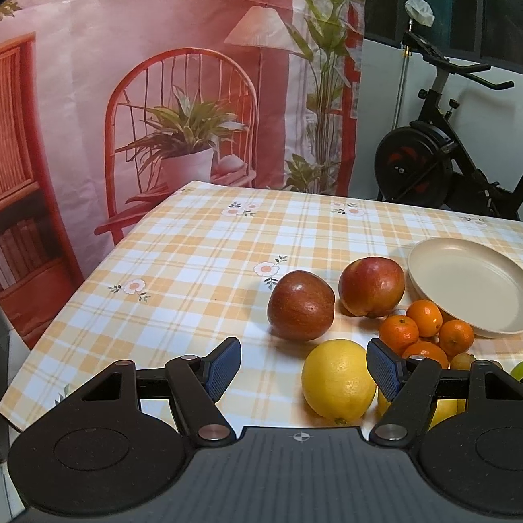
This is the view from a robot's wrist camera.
Q1. In which direction, rightward or leftward from the camera, would a sideways sweep of the lemon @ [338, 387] bring it into contact with the orange fruit @ [423, 311]?
A1. rightward

Q2. For an observer opposite the camera and looking at it, does the lemon appear to the left of the orange fruit @ [423, 311]?
A2. no

Q3. If both sat the same distance from one lamp, which of the red apple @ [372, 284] or the orange fruit @ [423, 311] would cast the larger shadow?
A3. the red apple

Q4. If the robot must leave behind whichever item appears nearer the bottom of the photo, which of the red apple or the lemon does it take?
A4. the red apple

Q5. In a depth image where larger numbers mean farther from the camera, which would have the smaller value, the orange fruit @ [423, 311] or the lemon?
A5. the lemon

Q6. If rows were numbered upward starting from the bottom edge, which of the lemon or the red apple would be in a lower-numbered row?
A6. the lemon

